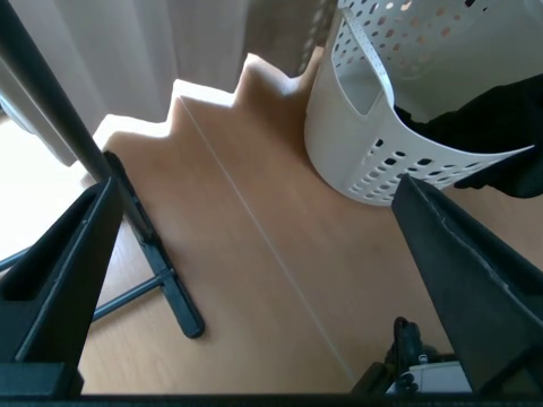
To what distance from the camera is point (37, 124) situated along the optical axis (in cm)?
57.0

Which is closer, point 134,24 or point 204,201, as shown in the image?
point 134,24

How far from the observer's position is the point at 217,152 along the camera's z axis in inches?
32.09

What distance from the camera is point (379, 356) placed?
714 millimetres

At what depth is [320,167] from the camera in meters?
0.778

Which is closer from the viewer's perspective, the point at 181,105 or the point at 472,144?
the point at 472,144

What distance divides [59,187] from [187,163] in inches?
10.58

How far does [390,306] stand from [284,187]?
321 mm

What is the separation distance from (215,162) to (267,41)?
0.281m

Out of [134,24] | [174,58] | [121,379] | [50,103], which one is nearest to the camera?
[50,103]

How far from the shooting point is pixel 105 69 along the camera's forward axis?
0.609 metres

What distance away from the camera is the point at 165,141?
80.5 centimetres

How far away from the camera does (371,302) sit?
749mm

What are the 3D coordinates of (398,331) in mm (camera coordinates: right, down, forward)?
(175, 179, 531)

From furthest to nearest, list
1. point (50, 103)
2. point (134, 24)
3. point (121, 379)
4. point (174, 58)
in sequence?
1. point (174, 58)
2. point (121, 379)
3. point (134, 24)
4. point (50, 103)

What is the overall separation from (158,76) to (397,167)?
1.485 feet

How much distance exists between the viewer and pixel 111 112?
74.4 centimetres

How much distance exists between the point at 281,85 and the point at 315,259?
424 millimetres

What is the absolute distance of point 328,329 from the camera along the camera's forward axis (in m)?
0.718

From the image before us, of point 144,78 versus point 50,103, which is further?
point 144,78

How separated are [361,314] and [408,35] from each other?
1.909ft

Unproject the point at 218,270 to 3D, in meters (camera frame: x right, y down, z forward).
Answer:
(-0.105, 0.133, 0.725)

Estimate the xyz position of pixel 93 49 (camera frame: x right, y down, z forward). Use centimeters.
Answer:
(-28.5, -24.8, 56.4)
